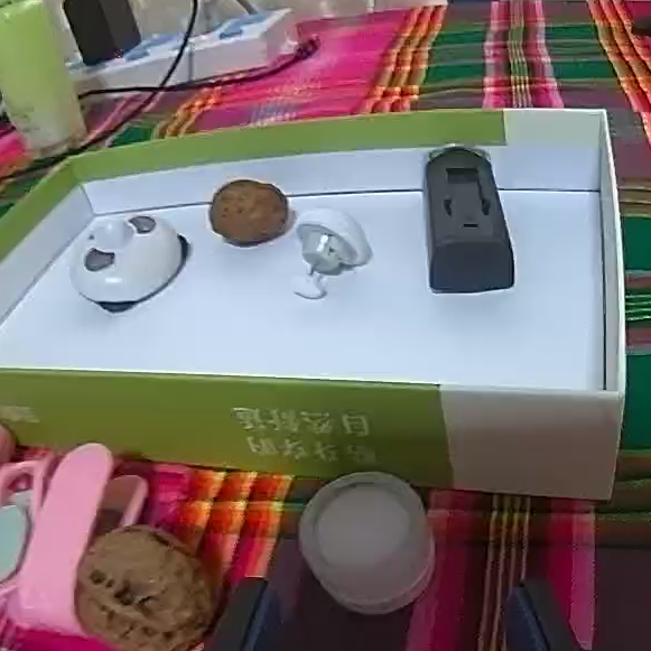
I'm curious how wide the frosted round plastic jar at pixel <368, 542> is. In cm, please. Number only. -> 3
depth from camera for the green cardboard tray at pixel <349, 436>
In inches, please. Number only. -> 6
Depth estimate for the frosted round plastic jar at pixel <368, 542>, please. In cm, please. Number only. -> 14
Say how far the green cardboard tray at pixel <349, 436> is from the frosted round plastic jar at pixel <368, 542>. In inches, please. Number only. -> 1
